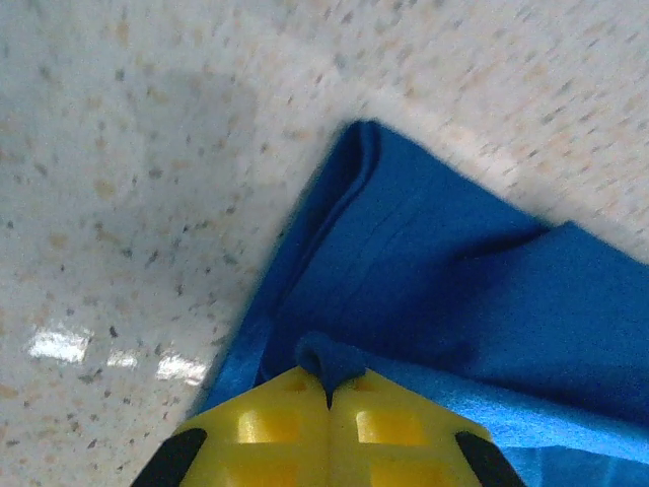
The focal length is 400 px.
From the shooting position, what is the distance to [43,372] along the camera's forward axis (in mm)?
105

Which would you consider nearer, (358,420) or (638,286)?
(358,420)

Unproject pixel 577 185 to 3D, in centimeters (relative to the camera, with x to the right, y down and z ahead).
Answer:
(9.1, -2.1, 14.0)

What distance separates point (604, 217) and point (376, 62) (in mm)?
109

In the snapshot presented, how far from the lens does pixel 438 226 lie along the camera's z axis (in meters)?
0.123

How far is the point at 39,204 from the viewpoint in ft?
0.307

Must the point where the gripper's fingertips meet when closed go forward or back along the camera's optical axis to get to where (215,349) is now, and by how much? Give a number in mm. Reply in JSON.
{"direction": "forward", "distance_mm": 25}

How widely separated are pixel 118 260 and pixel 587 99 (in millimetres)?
154

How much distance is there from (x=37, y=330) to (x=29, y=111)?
0.180 ft

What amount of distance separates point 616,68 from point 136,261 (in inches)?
6.38

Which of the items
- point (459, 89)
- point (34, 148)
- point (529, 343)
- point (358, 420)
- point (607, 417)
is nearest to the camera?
point (358, 420)

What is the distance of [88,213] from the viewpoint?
0.319ft

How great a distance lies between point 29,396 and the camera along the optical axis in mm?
106

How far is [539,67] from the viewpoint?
122 millimetres

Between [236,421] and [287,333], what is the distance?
0.052 metres

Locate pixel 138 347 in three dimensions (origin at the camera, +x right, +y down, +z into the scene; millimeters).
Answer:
(-52, 29, 111)

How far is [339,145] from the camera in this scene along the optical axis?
0.110 m

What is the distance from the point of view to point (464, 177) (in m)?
0.124

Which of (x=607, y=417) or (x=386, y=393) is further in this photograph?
(x=607, y=417)

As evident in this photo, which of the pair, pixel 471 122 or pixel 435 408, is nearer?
pixel 435 408

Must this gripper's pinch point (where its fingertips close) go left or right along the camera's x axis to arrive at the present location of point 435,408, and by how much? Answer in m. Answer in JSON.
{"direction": "right", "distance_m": 0.018}

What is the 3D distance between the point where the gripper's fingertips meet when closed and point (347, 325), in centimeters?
3.2

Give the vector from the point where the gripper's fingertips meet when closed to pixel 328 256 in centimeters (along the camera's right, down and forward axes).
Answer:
(0.0, -3.0, 2.3)

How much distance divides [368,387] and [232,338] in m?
0.053

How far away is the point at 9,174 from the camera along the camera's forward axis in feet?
0.295

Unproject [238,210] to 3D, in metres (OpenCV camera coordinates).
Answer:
(-0.023, -0.009, 0.108)

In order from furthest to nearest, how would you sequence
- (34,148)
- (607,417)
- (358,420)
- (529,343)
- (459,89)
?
1. (607,417)
2. (529,343)
3. (459,89)
4. (34,148)
5. (358,420)
